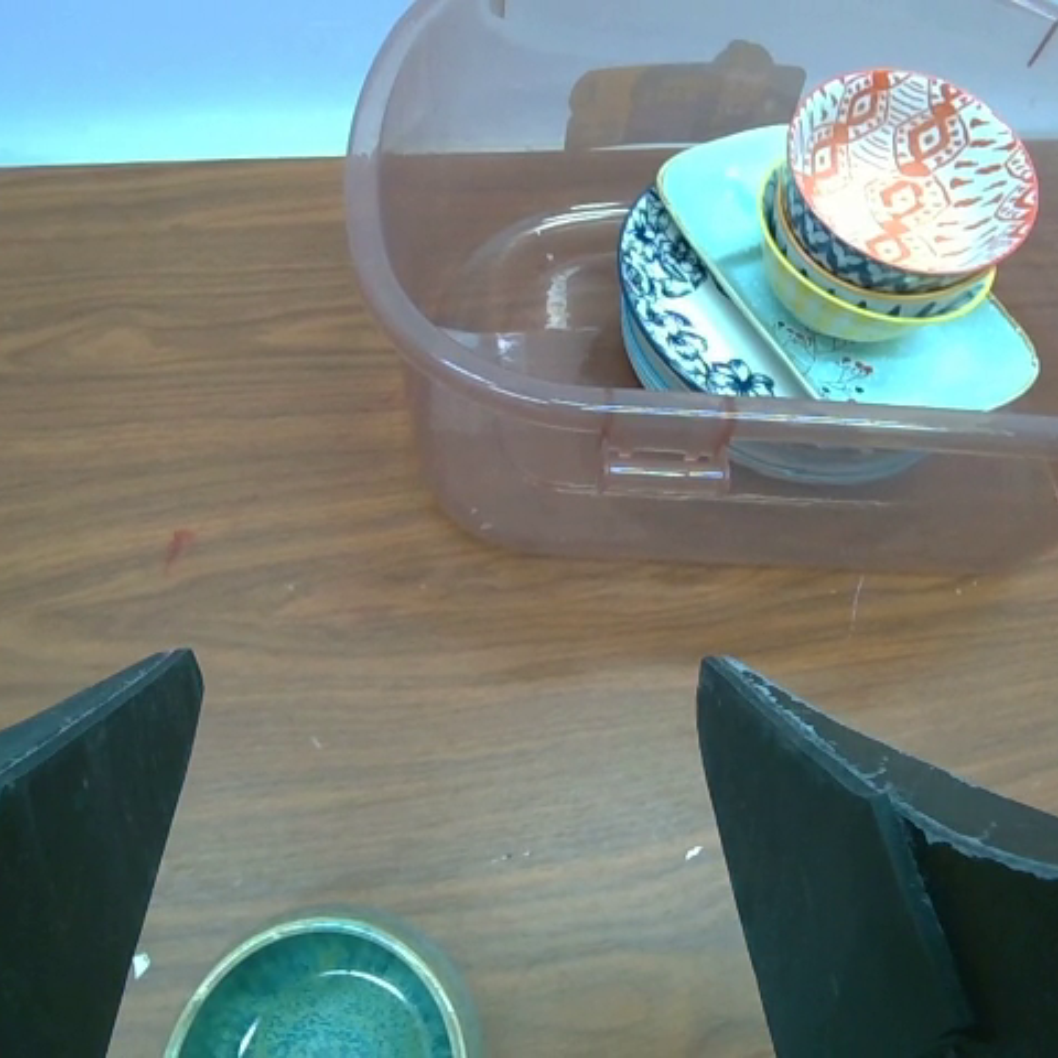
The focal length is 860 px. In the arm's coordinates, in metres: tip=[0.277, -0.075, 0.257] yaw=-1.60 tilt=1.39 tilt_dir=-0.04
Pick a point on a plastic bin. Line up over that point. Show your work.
Plastic bin: at (514, 120)
Where the gripper would land: (431, 901)
Error right in the image ~ 0.033 m
Error up in the image ~ 0.414 m
Image right, in the arm's axes = (cos(yaw), sin(yaw)) = (cos(-1.60), sin(-1.60)) = (-0.029, -1.000)
Image up, in the arm's axes = (-sin(yaw), cos(yaw)) = (1.000, -0.029)
Move = error right * image right + error up * image up = 0.033 * (-0.029, -1.000) + 0.414 * (1.000, -0.029) = (0.413, -0.045) m
New position = tip + move = (0.277, -0.075) + (0.413, -0.045) = (0.690, -0.120) m
Distance to move = sqrt(0.413**2 + (-0.045)**2) = 0.415 m
Lined up before the move (within 0.02 m)? 0.415 >= 0.02, so no
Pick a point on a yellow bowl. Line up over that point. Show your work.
Yellow bowl: at (803, 298)
Where the gripper would land: (431, 901)
Error right in the image ~ 0.171 m
Error up in the image ~ 0.262 m
Image right, in the arm's axes = (cos(yaw), sin(yaw)) = (cos(-1.60), sin(-1.60)) = (-0.029, -1.000)
Image up, in the arm's axes = (-sin(yaw), cos(yaw)) = (1.000, -0.029)
Move = error right * image right + error up * image up = 0.171 * (-0.029, -1.000) + 0.262 * (1.000, -0.029) = (0.257, -0.179) m
New position = tip + move = (0.277, -0.075) + (0.257, -0.179) = (0.534, -0.254) m
Distance to move = sqrt(0.257**2 + (-0.179)**2) = 0.313 m
Lined up before the move (within 0.02 m)? 0.313 >= 0.02, so no
